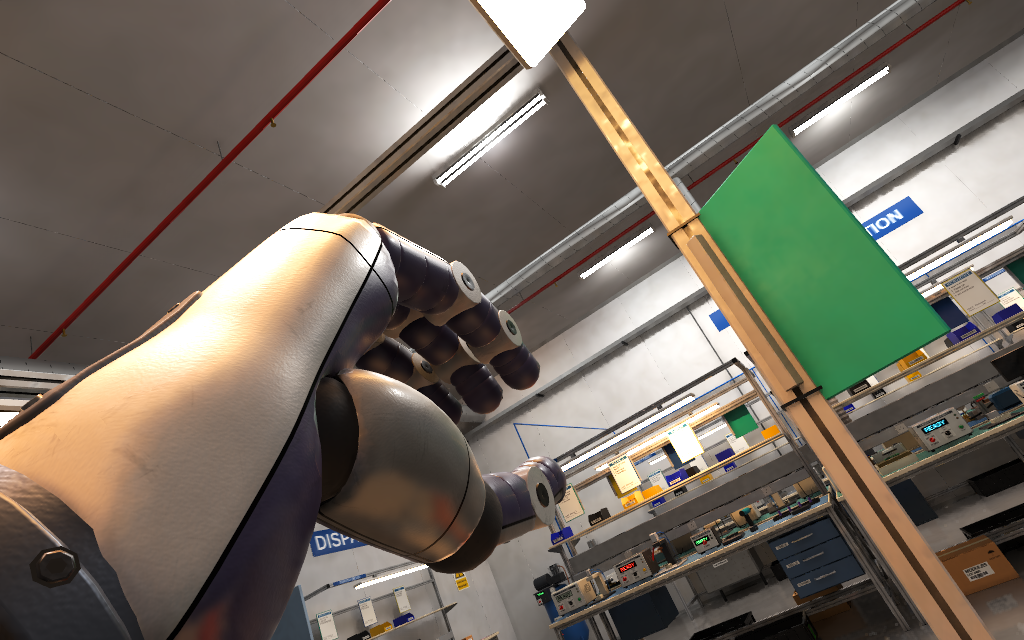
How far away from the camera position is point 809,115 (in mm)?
6866

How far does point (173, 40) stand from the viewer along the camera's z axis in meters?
3.258

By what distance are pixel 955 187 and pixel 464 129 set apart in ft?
21.902

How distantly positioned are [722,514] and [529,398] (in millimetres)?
4961

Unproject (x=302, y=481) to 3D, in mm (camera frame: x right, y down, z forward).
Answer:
(-30, 23, 82)

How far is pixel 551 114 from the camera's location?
505.6cm

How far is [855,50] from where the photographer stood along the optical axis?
5.070m

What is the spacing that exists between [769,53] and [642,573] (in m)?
5.027

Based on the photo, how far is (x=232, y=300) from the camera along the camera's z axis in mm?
98

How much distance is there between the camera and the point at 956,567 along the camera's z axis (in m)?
3.726

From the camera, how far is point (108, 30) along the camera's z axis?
3082 mm

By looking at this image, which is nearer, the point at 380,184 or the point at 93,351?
the point at 380,184

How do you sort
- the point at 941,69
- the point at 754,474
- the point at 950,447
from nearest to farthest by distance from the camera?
1. the point at 950,447
2. the point at 754,474
3. the point at 941,69

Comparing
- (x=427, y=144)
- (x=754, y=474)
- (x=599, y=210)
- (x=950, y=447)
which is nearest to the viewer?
(x=427, y=144)

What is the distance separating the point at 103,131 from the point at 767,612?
7.006 meters

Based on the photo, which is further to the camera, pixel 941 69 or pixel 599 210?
pixel 941 69

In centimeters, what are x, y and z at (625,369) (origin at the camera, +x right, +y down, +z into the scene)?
(181.7, 79.3, 901.4)

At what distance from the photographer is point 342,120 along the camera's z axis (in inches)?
165.41

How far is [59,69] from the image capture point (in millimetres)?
3146

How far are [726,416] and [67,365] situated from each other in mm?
5681

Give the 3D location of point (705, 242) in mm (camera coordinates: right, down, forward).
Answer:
(264, -106, 769)

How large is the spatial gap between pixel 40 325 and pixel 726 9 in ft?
20.984

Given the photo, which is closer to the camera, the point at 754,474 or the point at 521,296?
the point at 754,474
